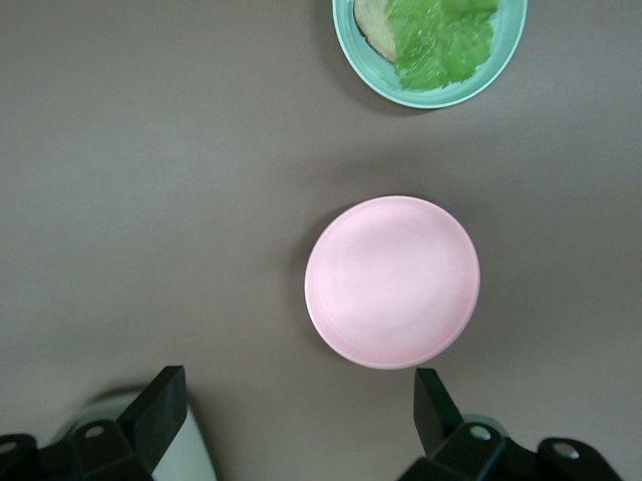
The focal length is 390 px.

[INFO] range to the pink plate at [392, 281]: 0.459 metres
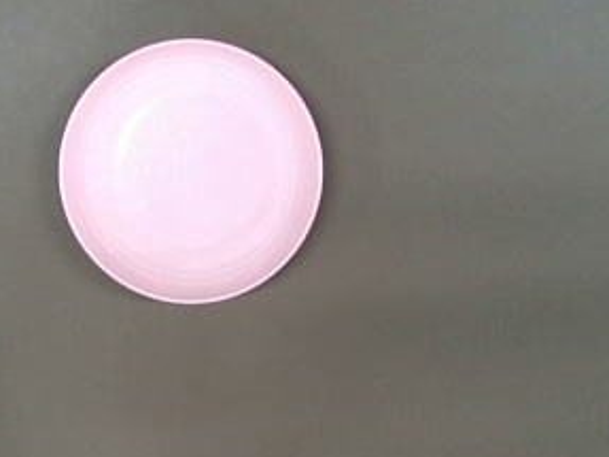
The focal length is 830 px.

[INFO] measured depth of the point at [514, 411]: 0.699 metres
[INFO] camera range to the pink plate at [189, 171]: 0.638 metres
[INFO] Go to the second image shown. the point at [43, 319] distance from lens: 0.649 metres
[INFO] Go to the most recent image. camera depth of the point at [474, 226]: 0.674 metres
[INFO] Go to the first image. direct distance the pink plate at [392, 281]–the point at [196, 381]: 0.265 metres
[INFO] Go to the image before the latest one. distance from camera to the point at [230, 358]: 0.465 metres
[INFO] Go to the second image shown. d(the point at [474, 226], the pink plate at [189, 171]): 0.229 metres
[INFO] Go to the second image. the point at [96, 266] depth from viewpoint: 0.648 metres
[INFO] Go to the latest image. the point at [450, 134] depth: 0.662 metres
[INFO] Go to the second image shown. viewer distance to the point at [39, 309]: 0.648 metres
